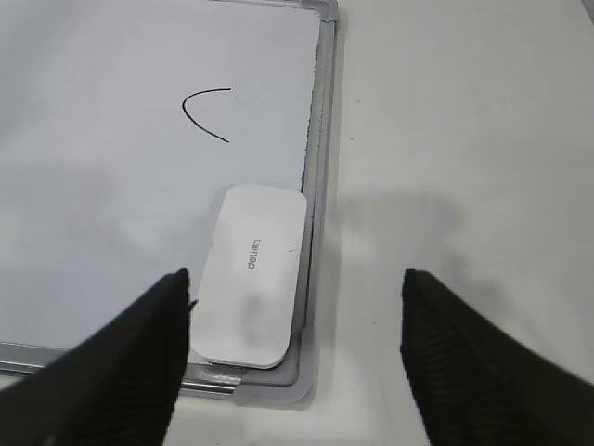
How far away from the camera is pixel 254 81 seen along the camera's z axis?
0.455 meters

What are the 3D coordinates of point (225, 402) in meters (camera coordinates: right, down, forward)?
(-0.047, 0.125, 0.292)

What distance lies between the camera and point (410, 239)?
1.200ft

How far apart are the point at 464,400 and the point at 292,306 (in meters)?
0.211

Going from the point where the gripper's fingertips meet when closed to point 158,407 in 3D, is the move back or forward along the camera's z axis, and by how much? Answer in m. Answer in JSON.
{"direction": "back", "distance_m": 0.026}

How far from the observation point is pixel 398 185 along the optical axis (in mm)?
396

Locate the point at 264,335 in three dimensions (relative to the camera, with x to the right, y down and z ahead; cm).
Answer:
(-2.1, 8.0, 28.0)

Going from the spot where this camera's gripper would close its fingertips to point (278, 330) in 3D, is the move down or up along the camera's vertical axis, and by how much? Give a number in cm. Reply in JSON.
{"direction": "down", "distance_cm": 5.1}

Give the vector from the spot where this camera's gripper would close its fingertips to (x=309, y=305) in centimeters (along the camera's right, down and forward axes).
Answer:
(0.8, 4.4, 19.8)

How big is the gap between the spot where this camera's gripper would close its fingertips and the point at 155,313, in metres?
0.040

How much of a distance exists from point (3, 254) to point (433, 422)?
1.126 ft

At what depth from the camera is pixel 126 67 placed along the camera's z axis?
46.2 centimetres

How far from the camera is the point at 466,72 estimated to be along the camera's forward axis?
48.4cm

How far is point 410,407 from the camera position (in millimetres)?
296

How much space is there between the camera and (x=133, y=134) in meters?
0.409

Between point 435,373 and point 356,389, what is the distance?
22.2 cm

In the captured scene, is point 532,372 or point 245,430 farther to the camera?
point 245,430

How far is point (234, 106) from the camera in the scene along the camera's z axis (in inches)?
17.06

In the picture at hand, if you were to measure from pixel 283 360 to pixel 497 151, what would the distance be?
0.275m

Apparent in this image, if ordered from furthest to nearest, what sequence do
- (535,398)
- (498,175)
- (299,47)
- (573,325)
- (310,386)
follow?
(299,47) → (498,175) → (573,325) → (310,386) → (535,398)

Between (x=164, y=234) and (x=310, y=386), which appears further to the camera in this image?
(x=164, y=234)

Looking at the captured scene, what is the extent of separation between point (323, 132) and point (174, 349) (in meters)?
0.329

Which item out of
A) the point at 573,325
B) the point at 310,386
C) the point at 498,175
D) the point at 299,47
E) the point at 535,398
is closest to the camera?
the point at 535,398

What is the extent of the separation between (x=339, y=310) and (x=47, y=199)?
24.7 centimetres

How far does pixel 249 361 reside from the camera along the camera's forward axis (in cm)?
27.3

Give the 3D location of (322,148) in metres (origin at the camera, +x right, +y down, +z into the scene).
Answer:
(0.021, -0.051, 0.403)

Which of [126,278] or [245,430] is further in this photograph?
[126,278]
